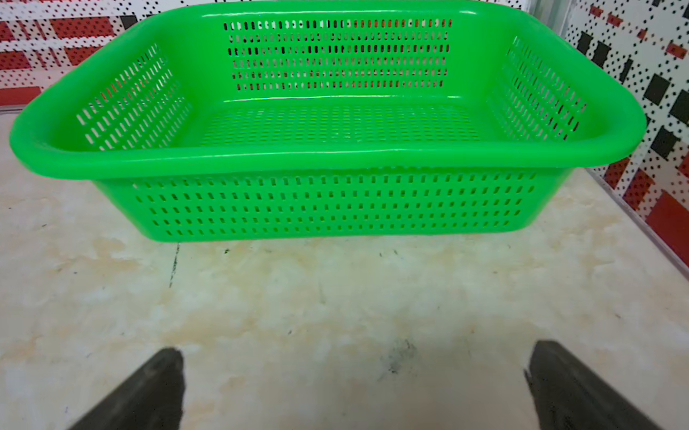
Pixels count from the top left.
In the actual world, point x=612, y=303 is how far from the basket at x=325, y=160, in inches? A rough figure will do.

8 inches

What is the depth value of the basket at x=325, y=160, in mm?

190 millimetres

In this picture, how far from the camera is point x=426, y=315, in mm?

235 millimetres

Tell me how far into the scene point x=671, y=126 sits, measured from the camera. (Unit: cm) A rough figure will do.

31 centimetres

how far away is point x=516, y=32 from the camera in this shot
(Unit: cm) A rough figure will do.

34 centimetres

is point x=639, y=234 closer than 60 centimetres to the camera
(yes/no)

Yes

